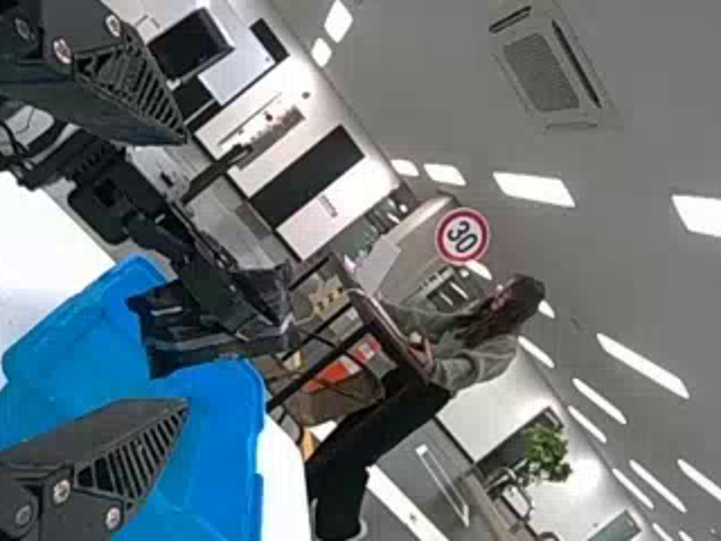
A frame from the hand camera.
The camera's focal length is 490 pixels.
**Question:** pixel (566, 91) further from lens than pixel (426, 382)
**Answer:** yes

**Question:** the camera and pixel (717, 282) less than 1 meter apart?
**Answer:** no

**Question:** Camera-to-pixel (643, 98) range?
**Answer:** about 2.49 meters

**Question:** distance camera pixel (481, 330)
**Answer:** about 2.29 meters

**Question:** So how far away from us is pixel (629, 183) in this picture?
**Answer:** about 3.05 meters

